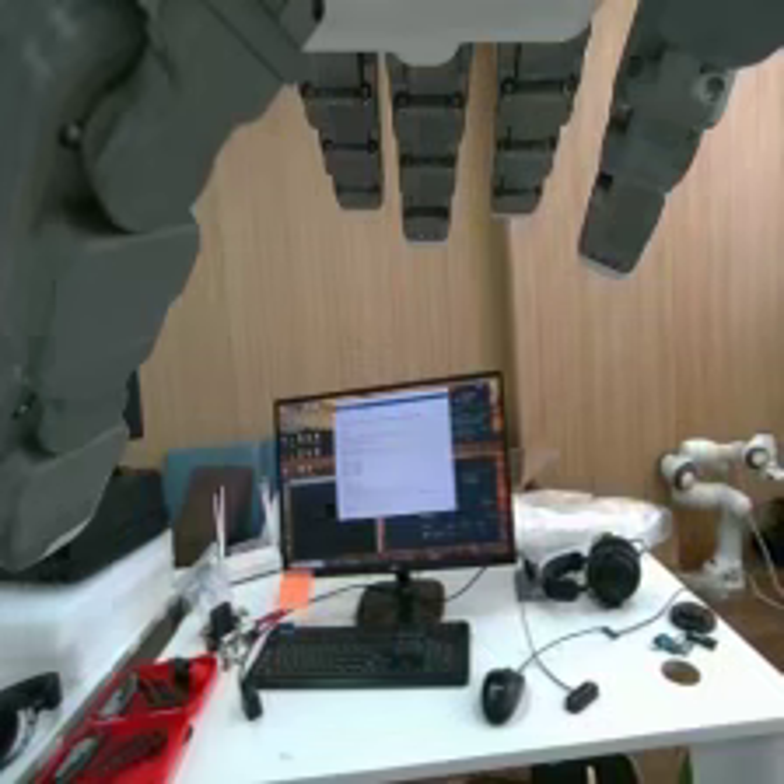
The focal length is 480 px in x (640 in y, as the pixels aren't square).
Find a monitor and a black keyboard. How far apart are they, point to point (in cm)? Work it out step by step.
Monitor: at (400, 481), depth ≈ 109.4 cm
Black keyboard: at (292, 656), depth ≈ 98.0 cm
Gap across the image ≈ 33.9 cm
Depth gap = 109.4 - 98.0 = 11.4 cm
Distance = √(gap across the image² + depth gap²) = √(33.9² + 11.4²) = 35.8 cm
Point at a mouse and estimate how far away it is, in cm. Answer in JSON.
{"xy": [502, 691], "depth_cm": 78.6}
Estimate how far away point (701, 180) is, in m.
2.527
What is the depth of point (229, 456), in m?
2.611
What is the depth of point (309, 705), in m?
0.869
